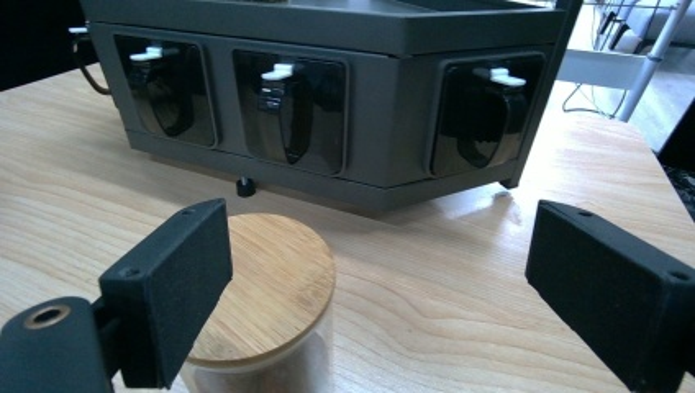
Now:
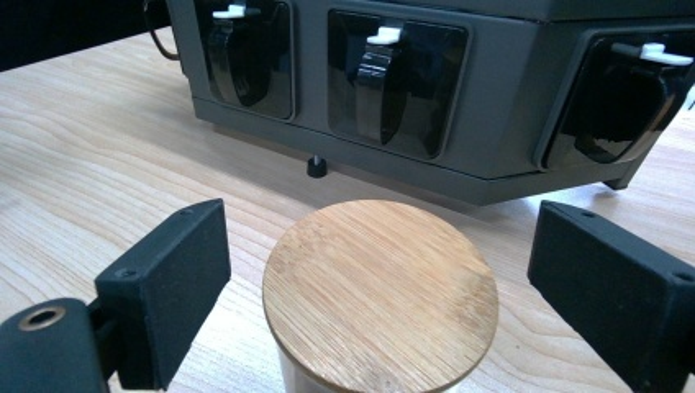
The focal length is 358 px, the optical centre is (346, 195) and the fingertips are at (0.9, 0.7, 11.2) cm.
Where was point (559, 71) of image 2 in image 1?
[428, 94]
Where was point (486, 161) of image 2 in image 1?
[381, 172]
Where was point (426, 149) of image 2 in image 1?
[330, 166]
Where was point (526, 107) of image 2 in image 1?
[406, 125]
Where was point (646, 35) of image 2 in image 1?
[491, 62]
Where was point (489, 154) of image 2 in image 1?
[382, 167]
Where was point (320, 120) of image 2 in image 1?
[240, 145]
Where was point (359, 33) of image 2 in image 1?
[261, 69]
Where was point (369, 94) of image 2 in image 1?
[272, 121]
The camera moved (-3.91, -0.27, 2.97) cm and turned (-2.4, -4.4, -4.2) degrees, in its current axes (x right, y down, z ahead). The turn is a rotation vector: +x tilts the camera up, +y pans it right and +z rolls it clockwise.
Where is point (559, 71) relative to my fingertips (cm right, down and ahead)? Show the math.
In image 1: (428, 94)
Lens distortion: small
Corrected for the turn = (428, 94) rotated by (2.4, 4.4, 4.2) degrees = (467, 83)
Parallax in x = 467 - 559 = -92 px
Pixels from centre = 467 - 346 = 121 px
Depth = (focal length * move right - pixels from centre * move ahead) / parallax = (358 * (-3.91) - 121 * 2.97) / (-92) = (-1399.78 - 359.37) / (-92) = -1759.15 / (-92) = 19.1 cm
Right of the camera: about 11.5 cm
Down from the camera: about -6.7 cm
Offset = (right, down, depth) - fingertips = (11.5, -6.7, 19.1) - (0.9, 0.7, 11.2) = (10.6, -7.4, 7.9) cm
Between the fingers? no
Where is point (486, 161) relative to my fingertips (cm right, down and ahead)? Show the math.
In image 1: (381, 172)
Lens distortion: small
Corrected for the turn = (381, 172) rotated by (2.4, 4.4, 4.2) degrees = (411, 160)
Parallax in x = 411 - 486 = -75 px
Pixels from centre = 411 - 346 = 65 px
Depth = (focal length * move right - pixels from centre * move ahead) / parallax = (358 * (-3.91) - 65 * 2.97) / (-75) = (-1399.78 - 193.05) / (-75) = -1592.83 / (-75) = 21.2 cm
Right of the camera = (x - centre x) * depth / focal length = (486 - 346) * 21.2 / 358 = 8.3 cm
Down from the camera = (y - centre y) * depth / focal length = (161 - 195) * 21.2 / 358 = -2.0 cm
Offset = (right, down, depth) - fingertips = (8.3, -2.0, 21.2) - (0.9, 0.7, 11.2) = (7.4, -2.7, 10.0) cm
Between the fingers? no
